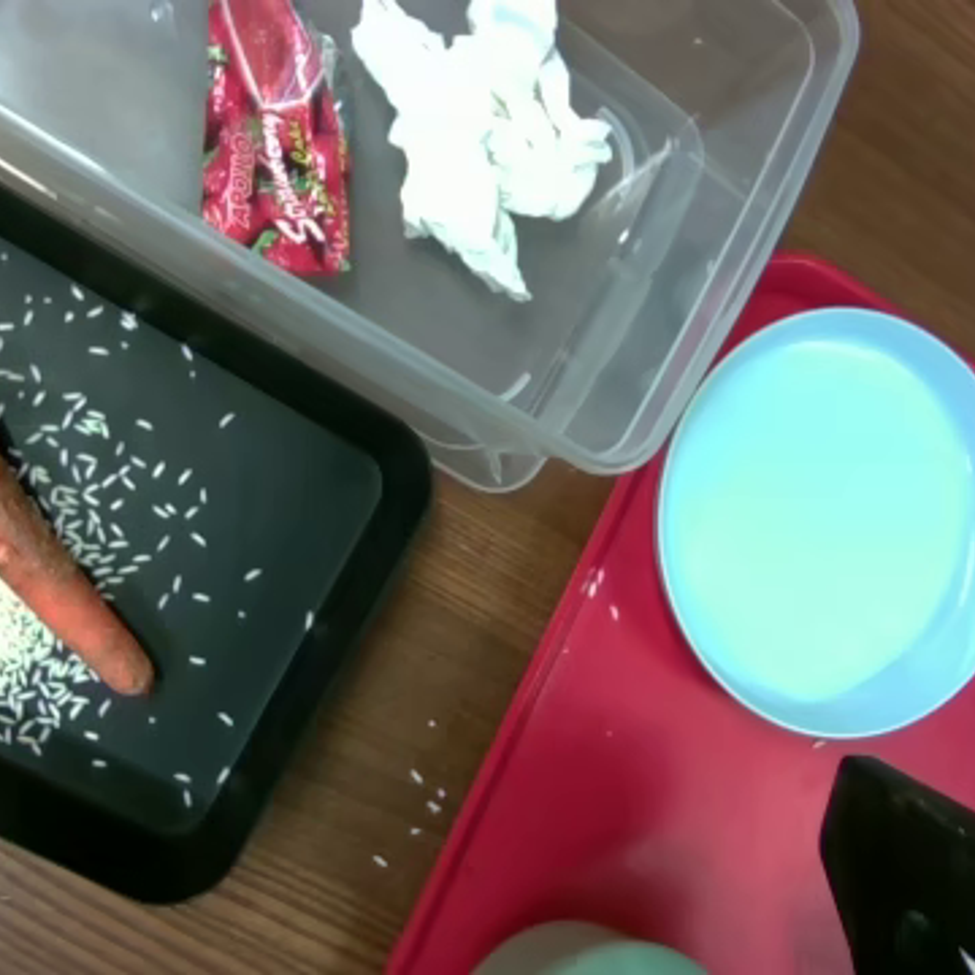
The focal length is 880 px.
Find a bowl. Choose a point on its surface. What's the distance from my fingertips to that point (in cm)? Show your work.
Where the fingertips would meet: at (396, 801), depth ≈ 9.5 cm
Bowl: at (840, 505), depth ≈ 39.4 cm
Ahead = object depth - fingertip depth = 39.4 - 9.5 = 29.9 cm
Right of the fingertips ≈ 19.7 cm
Down from the fingertips ≈ -2.7 cm
Total distance = √(ahead² + right² + down²) = √(29.9² + 19.7² + (-2.7)²) = 35.9 cm
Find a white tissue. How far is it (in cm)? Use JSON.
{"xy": [491, 134], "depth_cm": 33.3}
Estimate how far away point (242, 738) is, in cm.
33.7
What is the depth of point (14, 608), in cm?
32.0
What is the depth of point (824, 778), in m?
0.392
